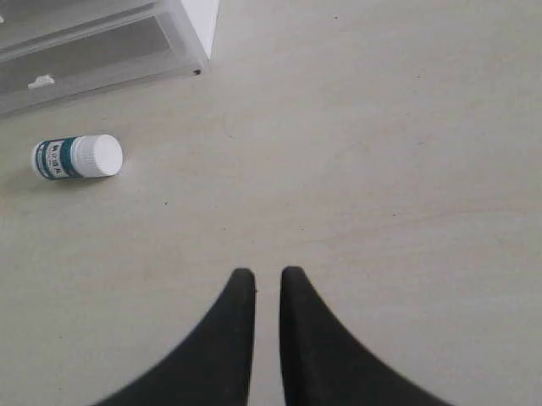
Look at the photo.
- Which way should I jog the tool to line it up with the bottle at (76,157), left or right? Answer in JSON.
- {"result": "left"}
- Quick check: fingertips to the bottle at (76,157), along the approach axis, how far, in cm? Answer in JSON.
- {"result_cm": 24.0}
